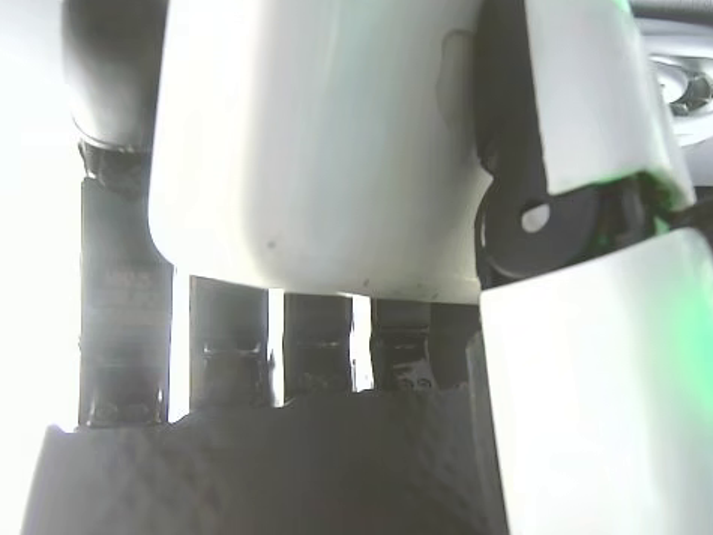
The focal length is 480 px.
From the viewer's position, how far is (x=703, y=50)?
17.5cm

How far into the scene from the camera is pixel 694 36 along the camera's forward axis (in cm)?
17.4

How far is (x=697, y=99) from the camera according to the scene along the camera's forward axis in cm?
20.7

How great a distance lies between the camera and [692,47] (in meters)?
0.174
